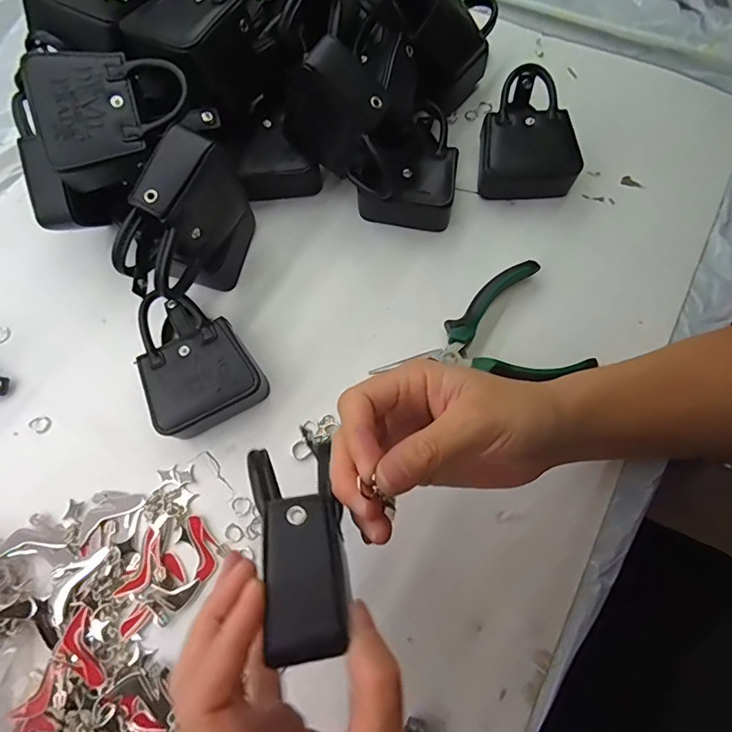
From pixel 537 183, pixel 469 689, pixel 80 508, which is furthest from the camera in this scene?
pixel 537 183

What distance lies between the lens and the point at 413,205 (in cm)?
35.5

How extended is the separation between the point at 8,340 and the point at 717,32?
68.4cm

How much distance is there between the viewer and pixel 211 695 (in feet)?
0.506

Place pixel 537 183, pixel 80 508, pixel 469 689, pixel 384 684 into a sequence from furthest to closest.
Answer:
pixel 537 183 → pixel 80 508 → pixel 469 689 → pixel 384 684

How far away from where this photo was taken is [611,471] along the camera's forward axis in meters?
0.293

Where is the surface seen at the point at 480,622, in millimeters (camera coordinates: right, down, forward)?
(74, 165, 290)

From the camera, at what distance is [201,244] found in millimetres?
316

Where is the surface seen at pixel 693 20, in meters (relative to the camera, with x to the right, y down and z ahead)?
(0.312, -0.330, 0.431)

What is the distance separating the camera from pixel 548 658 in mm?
279

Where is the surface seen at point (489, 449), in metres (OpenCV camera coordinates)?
(0.056, 0.038, 0.206)

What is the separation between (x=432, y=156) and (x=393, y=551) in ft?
0.997

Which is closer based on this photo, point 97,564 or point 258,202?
point 97,564

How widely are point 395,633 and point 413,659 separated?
0.059 ft

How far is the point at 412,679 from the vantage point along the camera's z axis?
281 mm

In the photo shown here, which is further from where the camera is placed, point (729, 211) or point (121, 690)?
point (729, 211)

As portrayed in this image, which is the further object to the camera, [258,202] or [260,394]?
[258,202]

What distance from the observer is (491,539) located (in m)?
0.307

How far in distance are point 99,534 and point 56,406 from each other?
109 millimetres

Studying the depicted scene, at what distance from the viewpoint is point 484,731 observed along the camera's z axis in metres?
0.270

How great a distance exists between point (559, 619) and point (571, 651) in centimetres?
2.0

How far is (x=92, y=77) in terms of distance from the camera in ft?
0.940

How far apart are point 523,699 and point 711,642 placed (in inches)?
7.48
